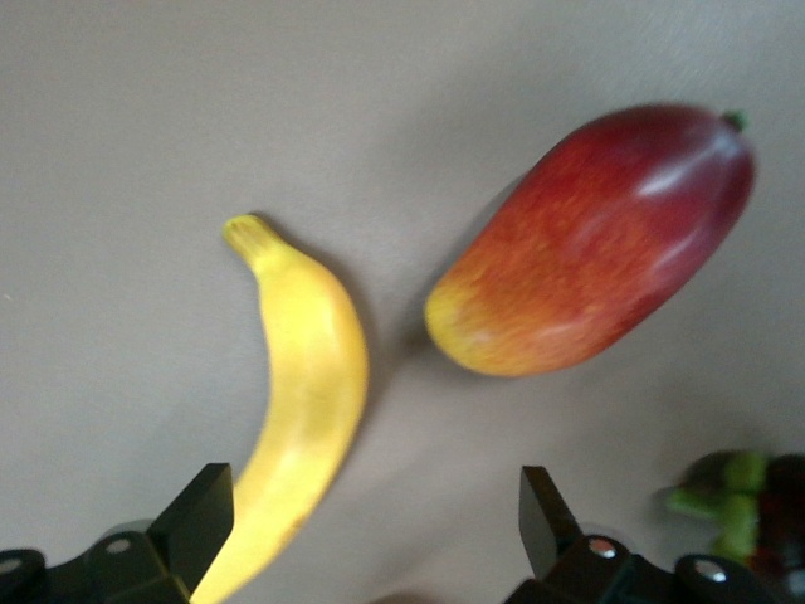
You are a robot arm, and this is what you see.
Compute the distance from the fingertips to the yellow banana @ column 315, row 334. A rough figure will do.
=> 63 mm.
